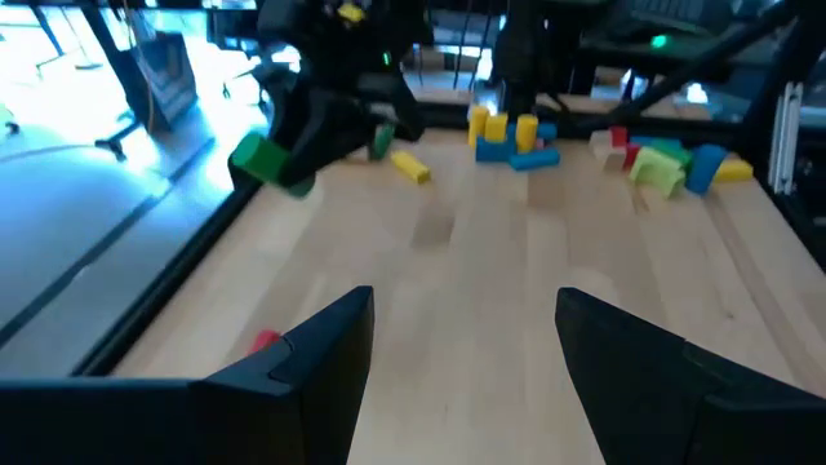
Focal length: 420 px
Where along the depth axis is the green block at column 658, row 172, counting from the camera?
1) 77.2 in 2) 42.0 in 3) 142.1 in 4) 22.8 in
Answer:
4)
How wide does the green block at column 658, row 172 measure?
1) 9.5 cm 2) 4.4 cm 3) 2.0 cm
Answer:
2)
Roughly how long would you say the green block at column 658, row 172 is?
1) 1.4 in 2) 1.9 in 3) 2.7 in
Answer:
3)
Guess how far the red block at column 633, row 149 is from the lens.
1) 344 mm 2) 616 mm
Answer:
2)
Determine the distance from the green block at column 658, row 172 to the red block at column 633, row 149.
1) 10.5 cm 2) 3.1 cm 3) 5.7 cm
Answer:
3)
